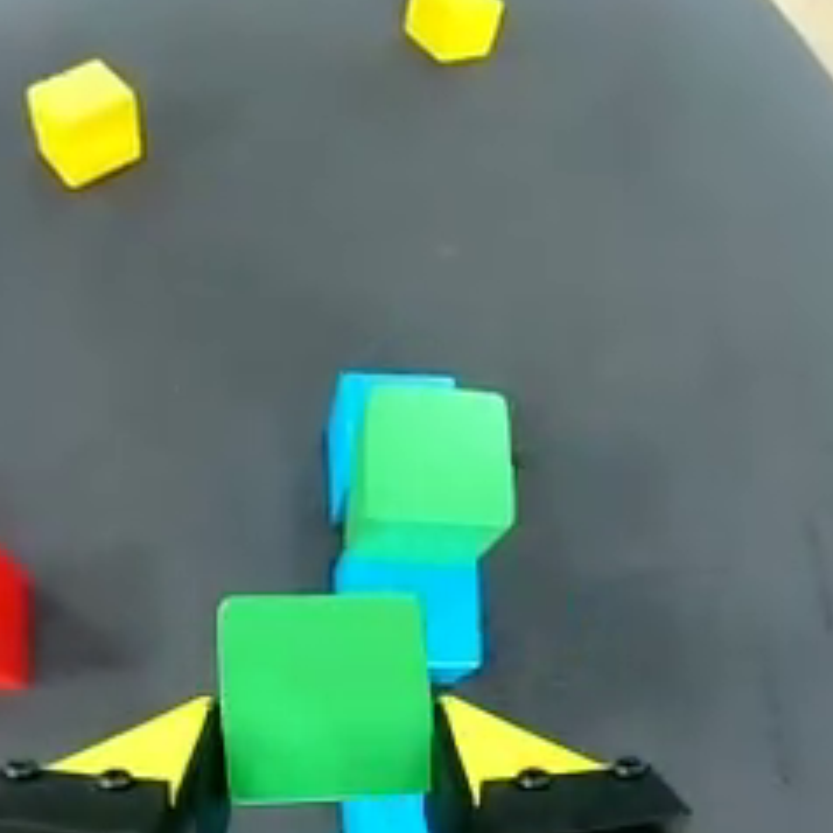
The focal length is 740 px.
Prompt: Should I advise someone starting from the green cube near (323, 673) to search to the left in the image for the yellow cube near (85, 113)?
Response: Yes.

Prompt: Which way in the image should the green cube near (323, 673) be dragged so it ends up nearer the yellow cube near (85, 113), left or right?
Response: Left.

